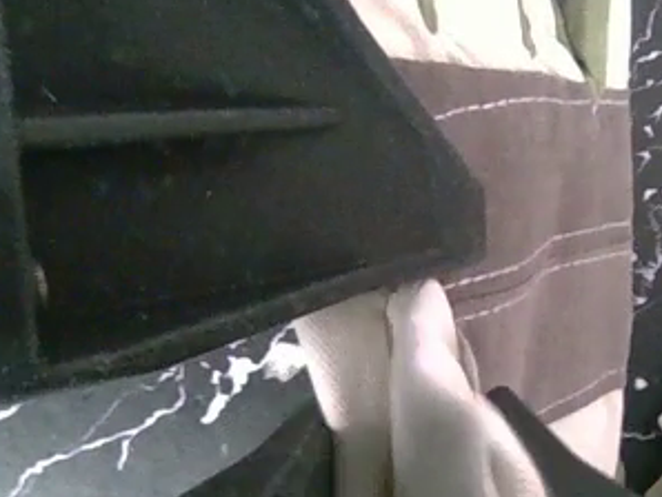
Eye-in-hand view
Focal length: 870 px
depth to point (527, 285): 16.8 centimeters
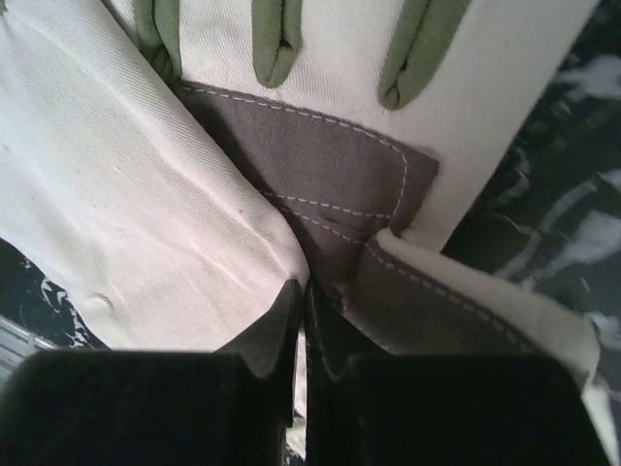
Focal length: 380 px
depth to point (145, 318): 19.4 centimeters
